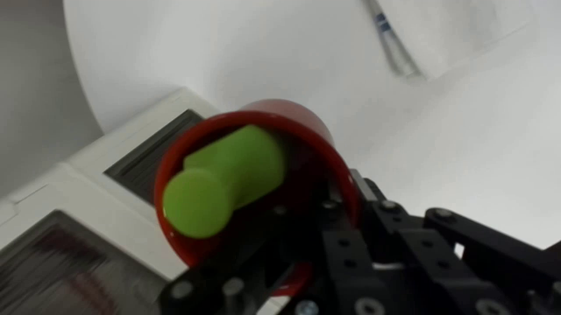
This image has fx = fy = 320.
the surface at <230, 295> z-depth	8.4 centimetres
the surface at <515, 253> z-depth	10.2 centimetres
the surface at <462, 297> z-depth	7.5 centimetres
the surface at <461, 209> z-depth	52.4 centimetres
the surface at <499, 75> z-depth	42.3 centimetres
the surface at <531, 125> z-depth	44.1 centimetres
